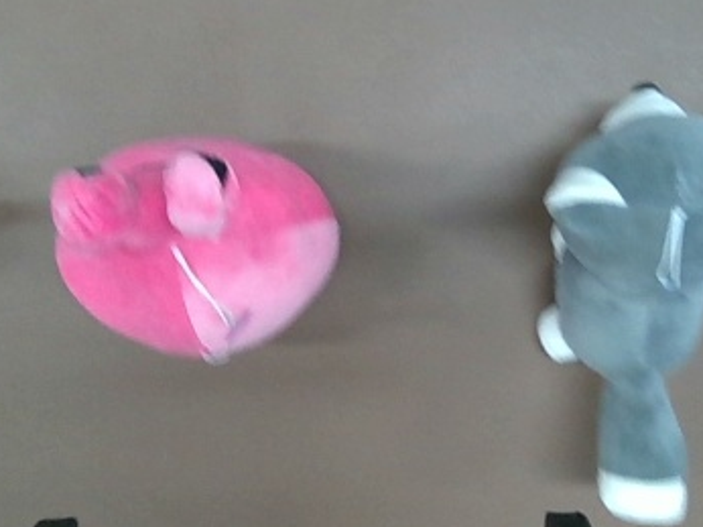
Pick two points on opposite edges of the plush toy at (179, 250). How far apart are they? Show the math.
True span: about 18.3 cm
Endpoints: (57, 250), (338, 250)
Apparent span = 338 - 57 = 281 px
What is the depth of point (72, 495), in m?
0.653
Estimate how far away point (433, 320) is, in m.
0.602
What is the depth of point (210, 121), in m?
0.603
